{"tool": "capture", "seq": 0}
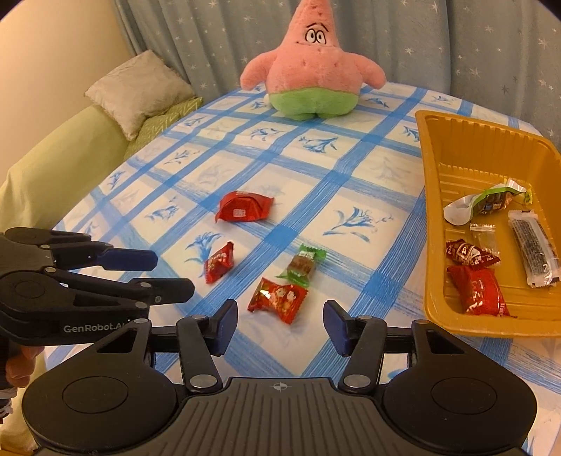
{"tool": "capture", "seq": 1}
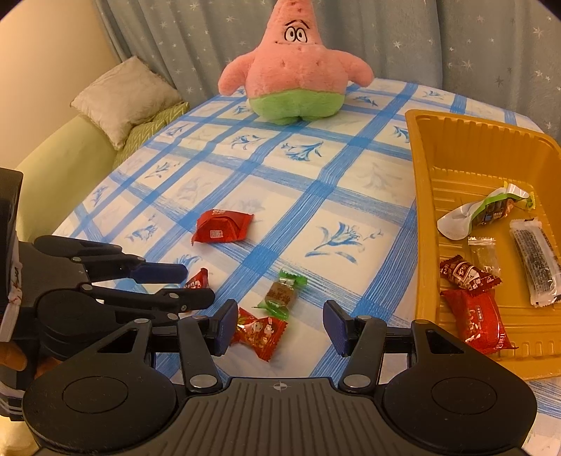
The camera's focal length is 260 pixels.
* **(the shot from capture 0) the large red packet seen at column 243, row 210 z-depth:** 11.5 inches
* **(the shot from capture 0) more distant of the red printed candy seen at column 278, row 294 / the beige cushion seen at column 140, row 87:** The beige cushion
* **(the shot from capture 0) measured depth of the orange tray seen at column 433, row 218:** 6.5 inches
